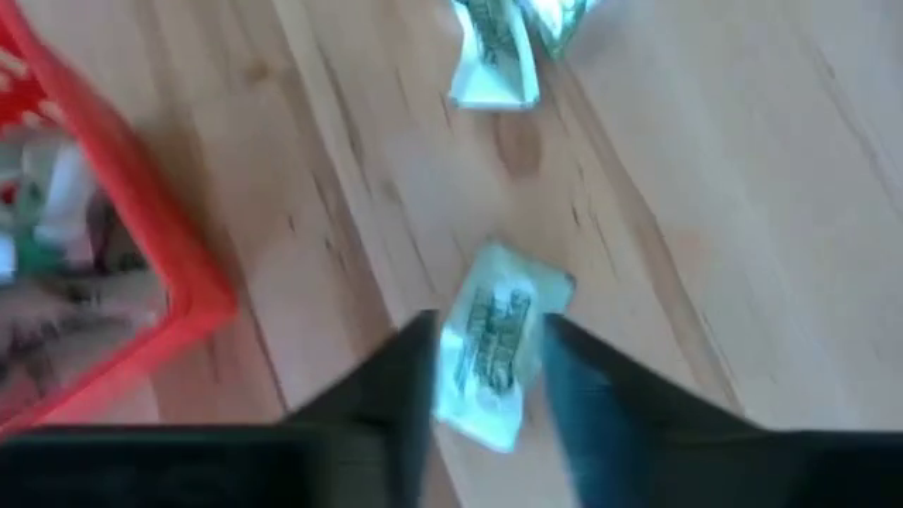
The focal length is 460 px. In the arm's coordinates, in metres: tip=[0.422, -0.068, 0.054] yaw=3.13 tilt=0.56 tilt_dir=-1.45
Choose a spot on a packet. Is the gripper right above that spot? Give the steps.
Packet: at (515, 289)
Going straight down, the gripper lands at: (497, 341)
Offset right in the picture: about 0.006 m
Offset up in the picture: about 0.016 m
Picture right, in the arm's axes = (cos(yaw), sin(yaw)) = (cos(3.13), sin(3.13)) = (-1.000, 0.012)
Picture up, in the arm's axes = (-sin(yaw), cos(yaw)) = (-0.012, -1.000)
Move = offset right * picture right + offset up * picture up = 0.006 * (-1.000, 0.012) + 0.016 * (-0.012, -1.000) = (-0.006, -0.016) m
Goal = tip + move = (0.422, -0.068) + (-0.006, -0.016) = (0.416, -0.084) m
Distance to move = sqrt((-0.006)^2 + (-0.016)^2) = 0.017 m
Lined up (within 0.02 m)? 0.017 < 0.02, so yes
